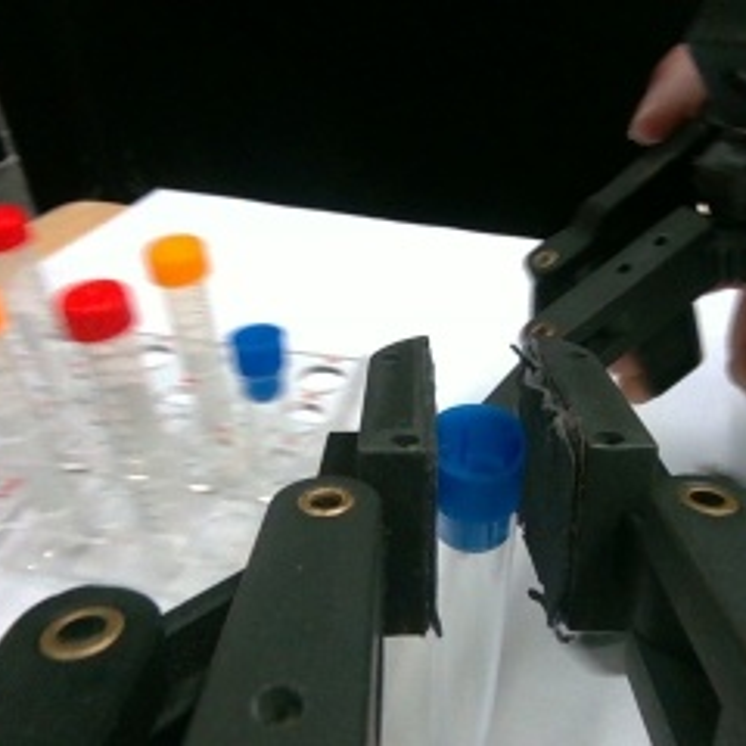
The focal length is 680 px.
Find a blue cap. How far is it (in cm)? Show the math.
Position in the image: (259, 337)
Opposite edges: (256, 324), (256, 399)
Size in pixels = 399 - 324 = 75 px
Physical size: about 2.2 cm
Distance = focal length * physical size / size in pixels = 680 * 2.2 / 75 = 19.9 cm
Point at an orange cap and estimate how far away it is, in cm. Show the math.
Position in the image: (178, 253)
Opposite edges: (151, 265), (206, 254)
Size in pixels = sqrt((206 - 151)^2 + (265 - 254)^2) = 56 px
Physical size: about 1.9 cm
Distance = focal length * physical size / size in pixels = 680 * 1.9 / 56 = 23.1 cm
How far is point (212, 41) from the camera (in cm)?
111.0
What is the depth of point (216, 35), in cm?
109.8
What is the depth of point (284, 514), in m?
0.069
